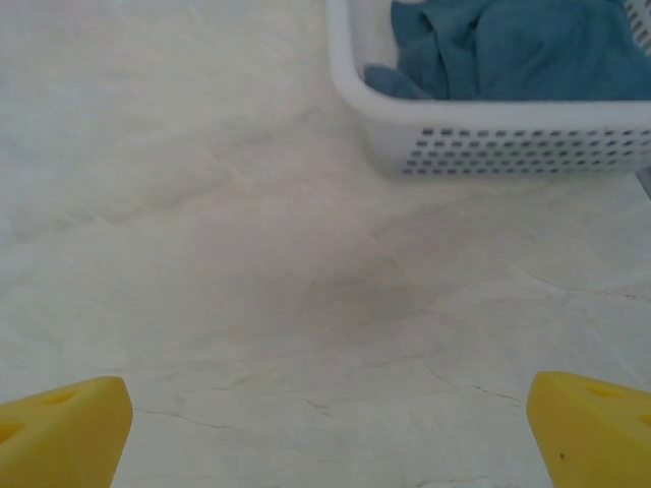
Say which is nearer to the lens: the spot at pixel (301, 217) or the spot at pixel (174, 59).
Should be the spot at pixel (301, 217).
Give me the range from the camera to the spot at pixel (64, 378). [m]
About 0.233 meters from the camera.
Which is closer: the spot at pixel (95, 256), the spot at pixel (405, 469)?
The spot at pixel (405, 469) is the nearer one.
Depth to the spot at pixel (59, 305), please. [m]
Somewhere near 0.253 meters.
